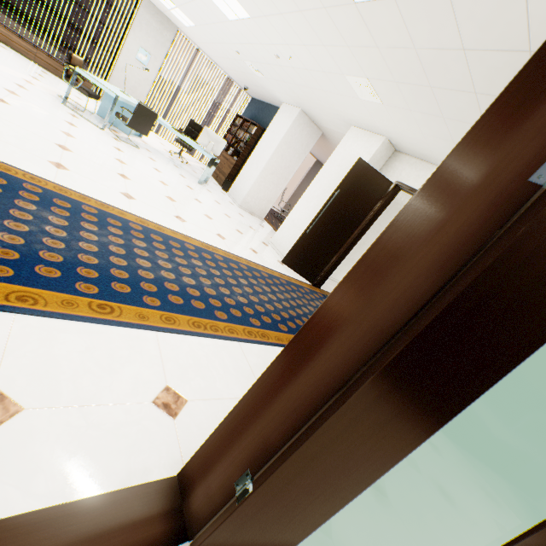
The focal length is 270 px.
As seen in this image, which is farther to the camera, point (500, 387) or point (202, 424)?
point (500, 387)

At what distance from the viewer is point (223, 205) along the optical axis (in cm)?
678

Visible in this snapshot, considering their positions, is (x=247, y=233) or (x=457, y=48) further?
(x=247, y=233)

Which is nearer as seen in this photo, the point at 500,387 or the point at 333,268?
the point at 500,387

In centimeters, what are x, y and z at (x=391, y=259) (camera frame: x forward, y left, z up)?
(83, -36, 4)

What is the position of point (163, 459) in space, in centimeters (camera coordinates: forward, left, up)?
(129, 52, -88)

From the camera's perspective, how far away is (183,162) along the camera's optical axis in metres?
8.37

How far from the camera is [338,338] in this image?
2.89 feet

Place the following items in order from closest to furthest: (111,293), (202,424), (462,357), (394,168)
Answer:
(462,357), (202,424), (111,293), (394,168)

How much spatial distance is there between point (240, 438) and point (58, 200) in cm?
269

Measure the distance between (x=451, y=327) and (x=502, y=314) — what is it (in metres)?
0.13

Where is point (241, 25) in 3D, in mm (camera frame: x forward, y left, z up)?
(4777, 545, 4337)

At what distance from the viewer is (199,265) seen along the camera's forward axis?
10.4 feet

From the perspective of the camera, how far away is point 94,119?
586 cm

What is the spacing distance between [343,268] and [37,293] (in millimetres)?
6684

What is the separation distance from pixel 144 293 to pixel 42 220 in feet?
3.18

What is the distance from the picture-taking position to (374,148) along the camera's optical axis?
5074 mm

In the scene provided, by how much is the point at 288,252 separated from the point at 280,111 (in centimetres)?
461

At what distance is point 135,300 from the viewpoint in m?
2.04

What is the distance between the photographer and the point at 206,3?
16.4ft

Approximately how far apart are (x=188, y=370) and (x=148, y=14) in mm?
10160

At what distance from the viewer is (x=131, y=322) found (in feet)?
6.07

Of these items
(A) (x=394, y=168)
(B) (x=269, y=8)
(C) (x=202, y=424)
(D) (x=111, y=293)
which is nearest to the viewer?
(C) (x=202, y=424)
